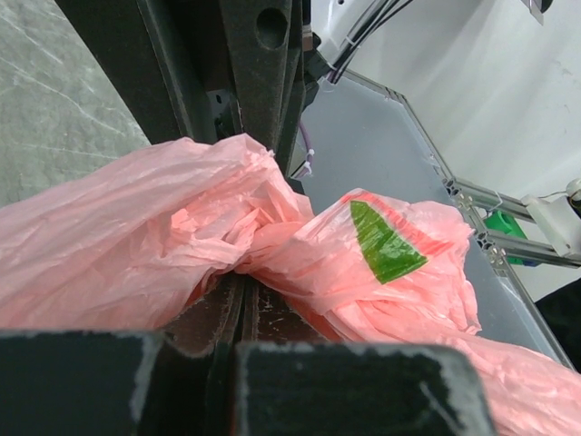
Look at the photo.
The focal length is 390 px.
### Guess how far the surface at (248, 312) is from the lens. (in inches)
About 3.6 inches.

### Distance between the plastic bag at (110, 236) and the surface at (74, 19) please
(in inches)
About 2.1 inches.

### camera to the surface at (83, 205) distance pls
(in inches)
About 3.6 inches.

